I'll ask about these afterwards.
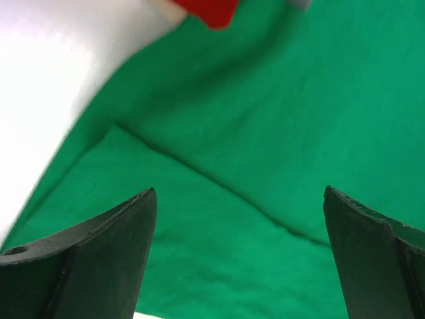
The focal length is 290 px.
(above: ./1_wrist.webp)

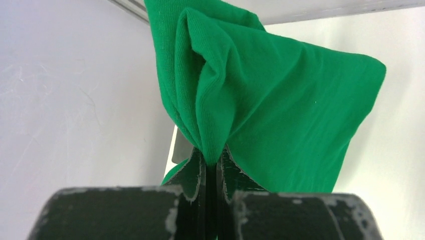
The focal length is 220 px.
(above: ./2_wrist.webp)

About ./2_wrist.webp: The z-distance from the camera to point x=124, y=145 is 51.1 cm.
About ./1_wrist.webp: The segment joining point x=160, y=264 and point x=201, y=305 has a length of 5.9 cm.
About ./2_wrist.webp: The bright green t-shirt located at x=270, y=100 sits 17.1 cm from the camera.
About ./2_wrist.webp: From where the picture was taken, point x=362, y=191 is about 31.2 cm away.
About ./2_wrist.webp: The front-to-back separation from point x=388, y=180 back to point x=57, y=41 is 8.1 cm.
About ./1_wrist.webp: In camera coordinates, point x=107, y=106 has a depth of 17.9 cm.
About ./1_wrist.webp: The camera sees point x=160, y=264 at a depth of 22.3 cm.
